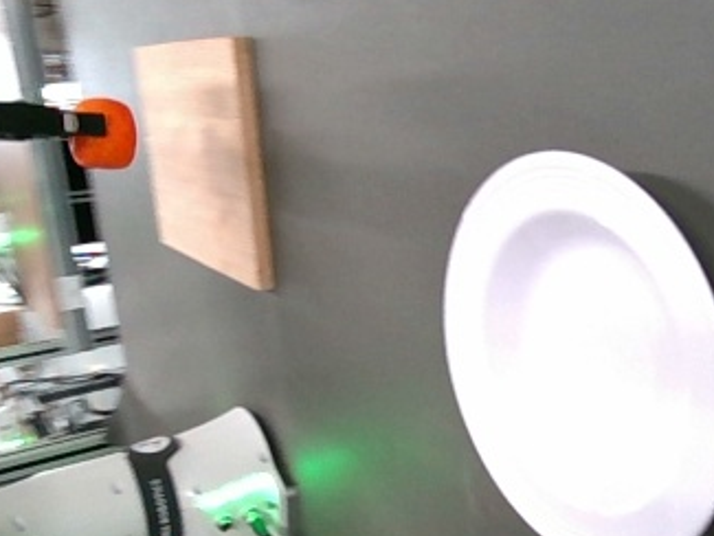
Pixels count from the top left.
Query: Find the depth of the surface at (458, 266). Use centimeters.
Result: Approximately 50 centimeters
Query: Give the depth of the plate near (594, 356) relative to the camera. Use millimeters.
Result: Approximately 438 millimeters
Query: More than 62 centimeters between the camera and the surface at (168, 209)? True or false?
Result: True
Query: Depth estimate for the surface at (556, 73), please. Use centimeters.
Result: Approximately 45 centimeters
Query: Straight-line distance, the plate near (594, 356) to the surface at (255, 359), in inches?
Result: Approximately 21 inches
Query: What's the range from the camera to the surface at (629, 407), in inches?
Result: Approximately 16 inches
